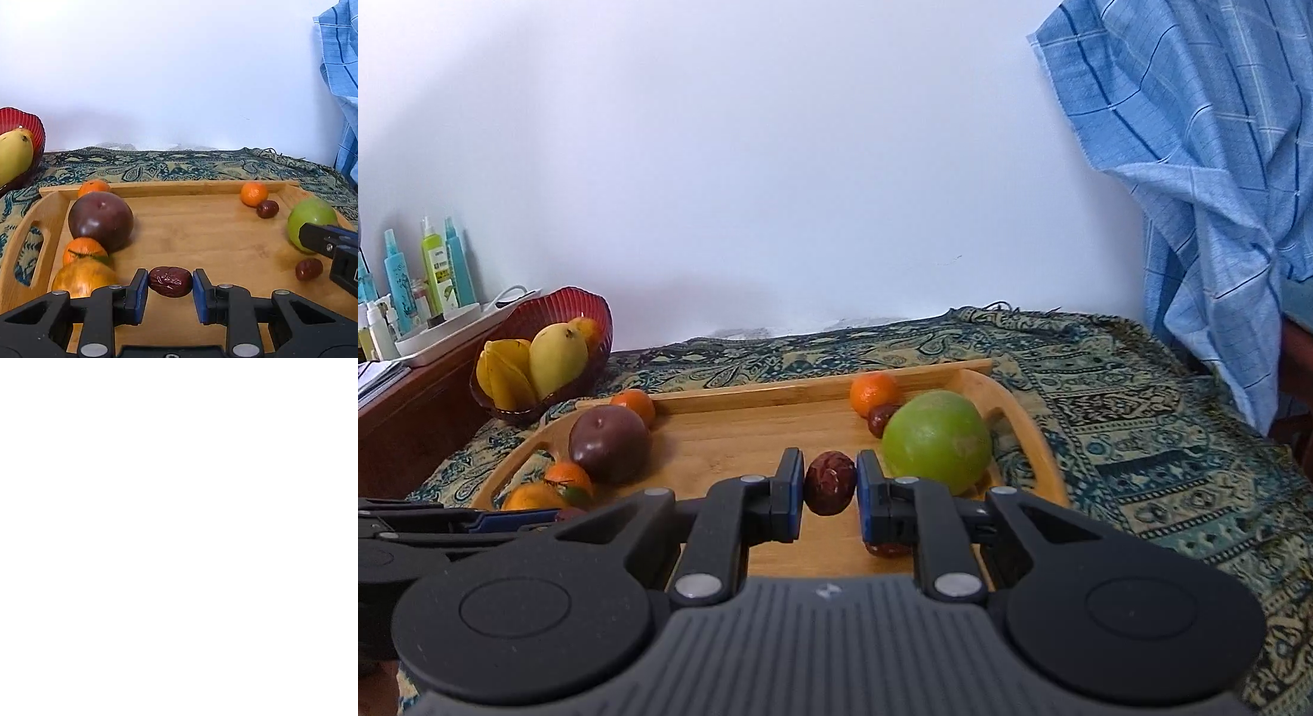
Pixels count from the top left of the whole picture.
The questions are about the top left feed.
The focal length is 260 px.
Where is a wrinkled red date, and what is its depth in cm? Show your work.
Pixel: (170, 286)
Edge pixels: (170, 266), (170, 297)
Size in the image = 297 − 266 = 31 px
True size ≈ 1.8 cm
Distance from the camera = focal length × true size / size in the image = 260 × 1.8 / 31 = 15.1 cm
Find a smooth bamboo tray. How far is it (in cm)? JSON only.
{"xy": [208, 237], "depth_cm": 27.9}
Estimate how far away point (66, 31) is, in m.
0.44
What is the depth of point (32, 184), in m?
0.39
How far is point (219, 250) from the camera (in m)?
0.26
